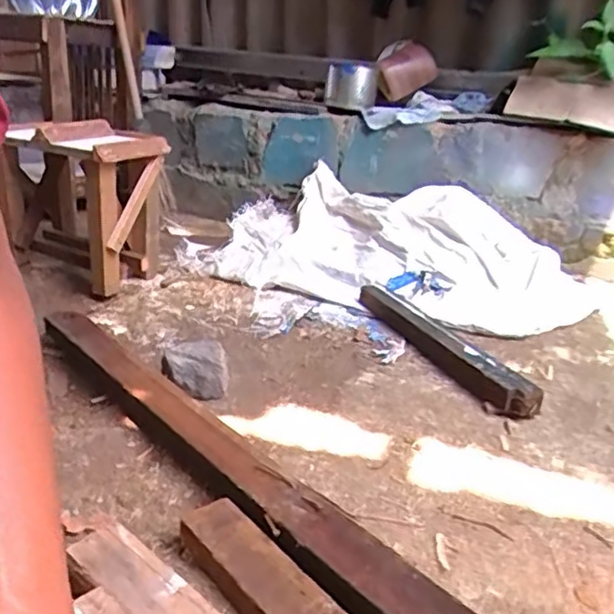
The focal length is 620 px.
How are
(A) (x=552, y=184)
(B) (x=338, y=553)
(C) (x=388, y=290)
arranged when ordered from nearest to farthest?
(B) (x=338, y=553), (C) (x=388, y=290), (A) (x=552, y=184)

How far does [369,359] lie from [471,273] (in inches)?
13.59

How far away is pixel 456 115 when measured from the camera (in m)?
1.713

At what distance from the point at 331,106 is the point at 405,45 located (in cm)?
38.7

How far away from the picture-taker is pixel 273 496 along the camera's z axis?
26.47 inches

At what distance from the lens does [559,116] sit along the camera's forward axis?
1546mm

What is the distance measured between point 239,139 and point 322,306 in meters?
0.750

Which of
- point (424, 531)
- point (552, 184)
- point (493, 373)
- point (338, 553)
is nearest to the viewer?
point (338, 553)

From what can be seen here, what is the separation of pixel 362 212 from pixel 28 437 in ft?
4.141

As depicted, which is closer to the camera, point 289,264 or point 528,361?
point 528,361

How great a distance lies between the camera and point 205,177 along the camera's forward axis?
6.260 ft

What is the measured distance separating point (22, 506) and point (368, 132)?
153.3 cm

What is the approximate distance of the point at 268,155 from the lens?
1.801m

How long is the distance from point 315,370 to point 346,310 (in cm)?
25.8

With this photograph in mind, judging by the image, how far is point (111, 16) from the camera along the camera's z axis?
1764mm

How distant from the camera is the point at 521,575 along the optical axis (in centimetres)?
66.1

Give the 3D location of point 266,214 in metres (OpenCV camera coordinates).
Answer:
(-0.104, -0.238, 1.595)

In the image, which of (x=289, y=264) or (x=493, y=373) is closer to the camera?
(x=493, y=373)

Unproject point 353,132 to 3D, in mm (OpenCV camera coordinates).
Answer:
(128, -486, 1724)

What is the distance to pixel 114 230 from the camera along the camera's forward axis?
126.7cm

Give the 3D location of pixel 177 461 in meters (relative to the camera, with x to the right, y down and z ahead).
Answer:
(-0.172, 0.205, 0.821)

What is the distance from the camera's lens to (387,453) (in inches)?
33.37
